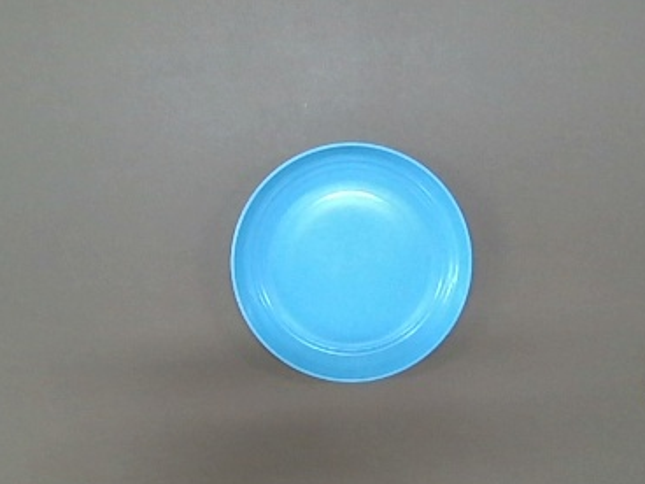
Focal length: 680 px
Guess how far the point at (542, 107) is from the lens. 572 mm
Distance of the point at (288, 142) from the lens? 574 mm
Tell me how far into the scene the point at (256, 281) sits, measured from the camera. 568 mm
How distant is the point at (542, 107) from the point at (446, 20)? 108 mm
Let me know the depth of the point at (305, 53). 568 mm
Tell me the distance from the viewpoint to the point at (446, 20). 567 mm
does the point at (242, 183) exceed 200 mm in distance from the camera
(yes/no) yes
